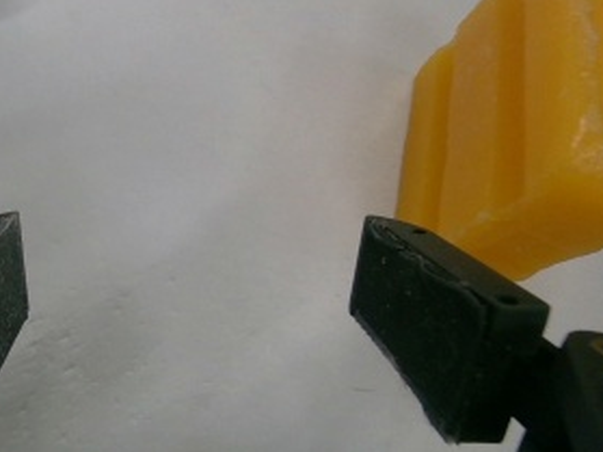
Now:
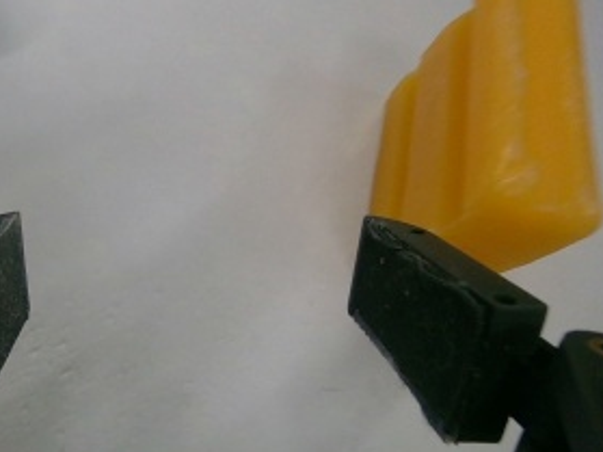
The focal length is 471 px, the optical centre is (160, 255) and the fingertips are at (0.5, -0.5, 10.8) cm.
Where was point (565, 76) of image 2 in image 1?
out of view
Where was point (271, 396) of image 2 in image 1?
[294, 397]
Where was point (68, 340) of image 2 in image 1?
[71, 333]
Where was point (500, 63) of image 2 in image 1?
[567, 24]
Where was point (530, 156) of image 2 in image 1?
out of view
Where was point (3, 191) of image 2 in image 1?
[1, 170]
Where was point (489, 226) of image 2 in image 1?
[557, 207]
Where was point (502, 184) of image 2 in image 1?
[579, 160]
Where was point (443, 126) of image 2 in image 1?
[493, 100]
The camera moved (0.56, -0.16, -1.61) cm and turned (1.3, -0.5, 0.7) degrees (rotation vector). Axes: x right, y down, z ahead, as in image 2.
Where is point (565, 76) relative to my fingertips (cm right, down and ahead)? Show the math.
Match in image 1: out of view, so can't triangulate
Depth ≈ 13.6 cm
Right of the camera = (x - centre x) * depth / focal length = (565 - 160) * 13.6 / 471 = 11.7 cm
Down from the camera = (y - centre y) * depth / focal length = (76 - 255) * 13.6 / 471 = -5.2 cm
Offset = (right, down, depth) - fingertips = (11.7, -5.2, 13.6) - (0.5, -0.5, 10.8) = (11.2, -4.7, 2.8) cm
Between the fingers? no
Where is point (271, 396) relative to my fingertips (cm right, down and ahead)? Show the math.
Match in image 1: (294, 397)
Lens distortion: small
Corrected for the turn = (294, 397) rotated by (-1.3, 0.5, -0.7) degrees = (301, 407)
Shift in x = 301 - 271 = 30 px
Pixels from centre = 301 - 160 = 141 px
Depth = (focal length * move right - pixels from centre * move ahead) / shift = (471 * 0.56 - 141 * (-1.61)) / 30 = (263.76 - (-227.01)) / 30 = 490.77 / 30 = 16.4 cm
Right of the camera = (x - centre x) * depth / focal length = (271 - 160) * 16.4 / 471 = 3.9 cm
Down from the camera = (y - centre y) * depth / focal length = (396 - 255) * 16.4 / 471 = 4.9 cm
Offset = (right, down, depth) - fingertips = (3.9, 4.9, 16.4) - (0.5, -0.5, 10.8) = (3.4, 5.4, 5.6) cm
Between the fingers? no
